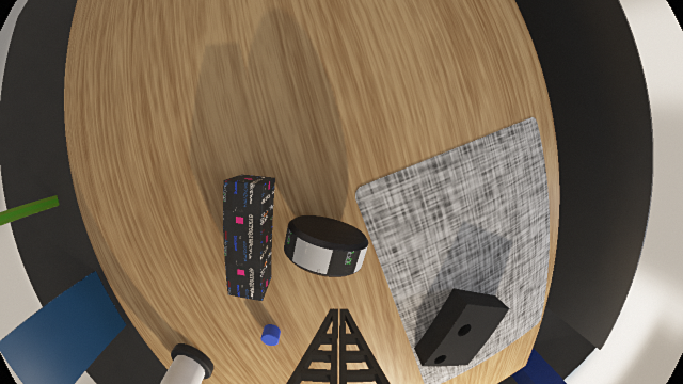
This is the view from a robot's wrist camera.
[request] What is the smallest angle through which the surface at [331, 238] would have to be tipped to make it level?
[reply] Roughly 89°.
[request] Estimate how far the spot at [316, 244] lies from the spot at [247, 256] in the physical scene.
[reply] Roughly 0.08 meters.
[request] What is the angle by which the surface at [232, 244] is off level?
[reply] Roughly 0°.
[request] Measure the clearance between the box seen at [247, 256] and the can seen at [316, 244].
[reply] Roughly 0.02 meters.
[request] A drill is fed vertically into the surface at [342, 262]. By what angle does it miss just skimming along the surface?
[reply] Roughly 70°.
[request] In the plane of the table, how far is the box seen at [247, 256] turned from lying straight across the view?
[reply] Roughly 83°.
